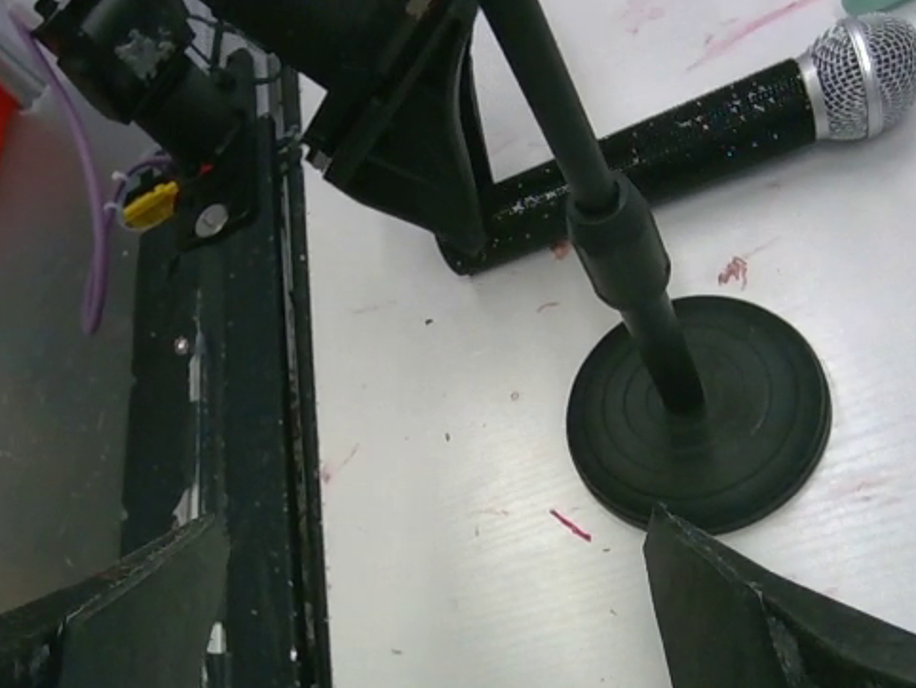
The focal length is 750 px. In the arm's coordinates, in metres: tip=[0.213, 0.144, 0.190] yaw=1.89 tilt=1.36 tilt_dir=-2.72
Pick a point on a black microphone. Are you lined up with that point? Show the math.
Black microphone: at (858, 82)
Where the gripper would land if lowered vertically: (639, 671)
Gap right in the picture ~ 0.129 m
Gap up in the picture ~ 0.227 m
Picture right, in the arm's axes = (cos(yaw), sin(yaw)) = (cos(1.89), sin(1.89)) = (-0.314, 0.949)
Picture up, in the arm's axes = (-sin(yaw), cos(yaw)) = (-0.949, -0.314)
Move = gap right * picture right + gap up * picture up = 0.129 * (-0.314, 0.949) + 0.227 * (-0.949, -0.314) = (-0.256, 0.051) m
Target = tip + move = (0.213, 0.144) + (-0.256, 0.051) = (-0.043, 0.195) m
Distance to move = sqrt((-0.256)**2 + 0.051**2) = 0.261 m
Lined up (within 0.02 m)? 0.261 >= 0.02, so no
